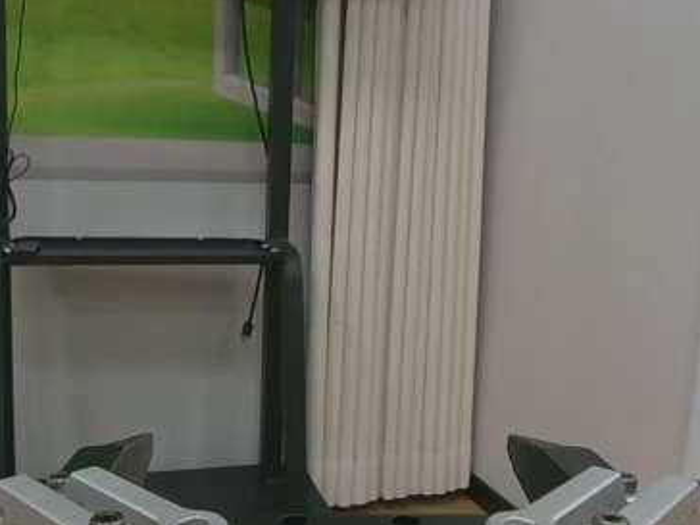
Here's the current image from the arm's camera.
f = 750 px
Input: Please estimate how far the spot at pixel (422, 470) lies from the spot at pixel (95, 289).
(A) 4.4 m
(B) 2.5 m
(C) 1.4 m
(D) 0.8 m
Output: D
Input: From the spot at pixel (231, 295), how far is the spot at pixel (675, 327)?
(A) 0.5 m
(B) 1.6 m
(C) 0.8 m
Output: C
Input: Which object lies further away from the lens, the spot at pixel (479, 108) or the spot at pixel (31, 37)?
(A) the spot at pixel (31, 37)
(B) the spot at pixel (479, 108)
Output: B
